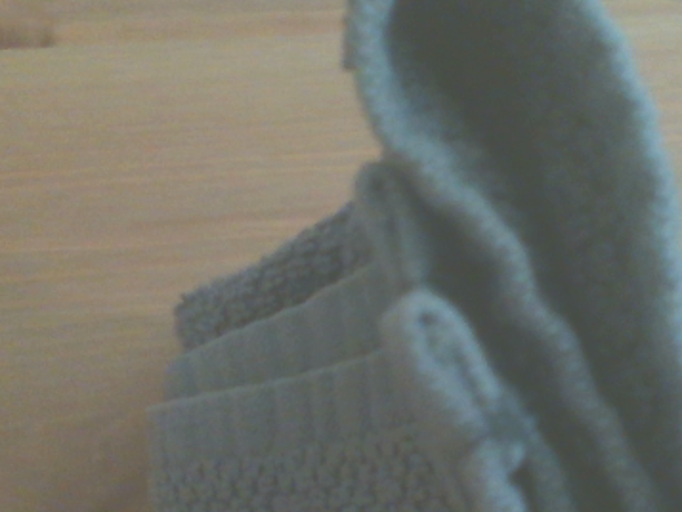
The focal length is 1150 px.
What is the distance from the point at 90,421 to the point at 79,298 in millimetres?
30

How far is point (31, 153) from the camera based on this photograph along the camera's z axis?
0.949 ft

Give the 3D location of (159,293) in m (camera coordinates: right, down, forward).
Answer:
(-0.044, 0.009, 0.282)

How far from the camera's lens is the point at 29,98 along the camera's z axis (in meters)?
0.293

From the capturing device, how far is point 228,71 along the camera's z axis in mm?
303

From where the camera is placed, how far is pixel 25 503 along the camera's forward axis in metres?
0.263

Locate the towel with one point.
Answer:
(570,404)

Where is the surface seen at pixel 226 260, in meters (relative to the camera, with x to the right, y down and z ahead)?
(-0.028, 0.001, 0.287)

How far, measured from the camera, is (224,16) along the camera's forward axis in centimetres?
30.7

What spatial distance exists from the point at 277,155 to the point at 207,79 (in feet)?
0.088

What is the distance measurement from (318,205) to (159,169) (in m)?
0.040

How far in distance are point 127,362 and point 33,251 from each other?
0.035 m

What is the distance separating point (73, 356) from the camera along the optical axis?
27.4cm

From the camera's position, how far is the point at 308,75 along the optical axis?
0.305 meters

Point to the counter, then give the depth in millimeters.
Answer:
(33, 81), 294 millimeters

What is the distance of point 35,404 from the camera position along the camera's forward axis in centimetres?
27.0
